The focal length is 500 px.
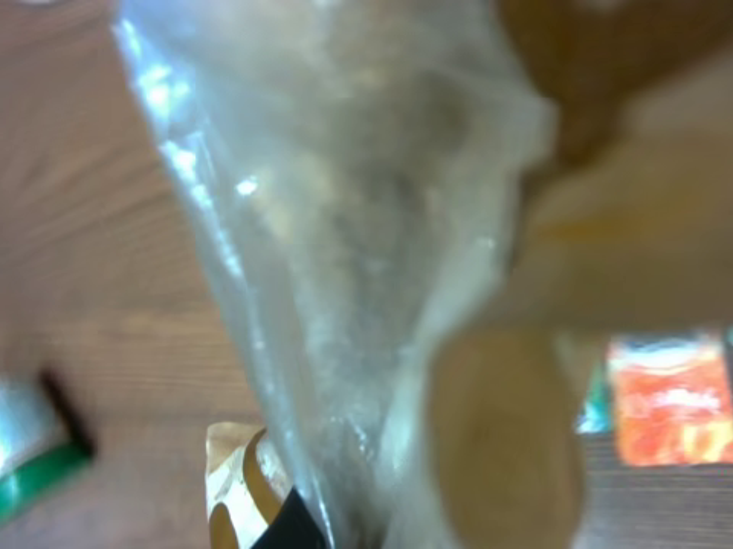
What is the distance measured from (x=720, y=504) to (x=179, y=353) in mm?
345

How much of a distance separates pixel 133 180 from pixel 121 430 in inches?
7.54

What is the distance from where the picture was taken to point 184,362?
36.2 centimetres

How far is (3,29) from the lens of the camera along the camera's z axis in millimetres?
390

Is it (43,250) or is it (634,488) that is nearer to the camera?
(634,488)

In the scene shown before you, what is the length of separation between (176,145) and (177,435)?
20.8cm

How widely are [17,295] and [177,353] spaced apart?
0.529 ft

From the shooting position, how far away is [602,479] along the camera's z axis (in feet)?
0.889

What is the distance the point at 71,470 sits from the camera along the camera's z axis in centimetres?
38.1

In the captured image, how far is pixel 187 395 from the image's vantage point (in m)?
0.364

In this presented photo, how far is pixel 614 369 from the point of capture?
254 millimetres

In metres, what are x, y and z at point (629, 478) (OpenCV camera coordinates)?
(0.145, 0.112, 0.266)

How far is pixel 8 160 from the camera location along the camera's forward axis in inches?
15.80

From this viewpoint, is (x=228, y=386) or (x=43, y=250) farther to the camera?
(x=43, y=250)

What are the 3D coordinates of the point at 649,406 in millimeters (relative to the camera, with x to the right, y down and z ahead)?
(149, 69, 253)

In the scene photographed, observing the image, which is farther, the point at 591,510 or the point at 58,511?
the point at 58,511

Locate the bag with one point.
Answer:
(345, 229)

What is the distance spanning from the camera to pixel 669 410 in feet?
0.820
